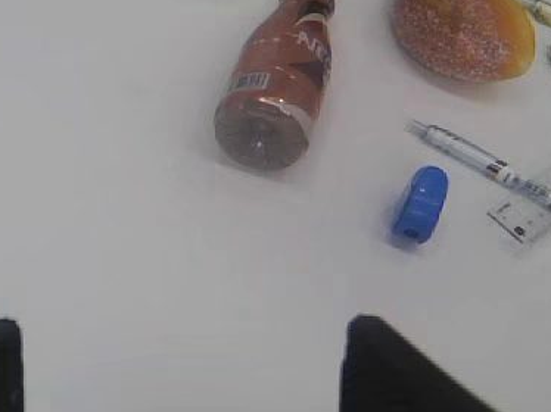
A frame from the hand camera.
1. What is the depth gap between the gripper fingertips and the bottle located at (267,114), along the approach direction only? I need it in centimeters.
28.5 cm
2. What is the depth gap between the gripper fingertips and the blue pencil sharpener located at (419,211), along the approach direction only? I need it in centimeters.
25.8 cm
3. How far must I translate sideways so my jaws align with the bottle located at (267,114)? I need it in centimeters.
right by 5.0 cm
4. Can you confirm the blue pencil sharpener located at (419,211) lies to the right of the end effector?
yes
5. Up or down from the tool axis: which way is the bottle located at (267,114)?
down
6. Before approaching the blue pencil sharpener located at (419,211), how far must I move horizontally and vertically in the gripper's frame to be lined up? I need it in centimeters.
right by 13.0 cm and down by 8.4 cm
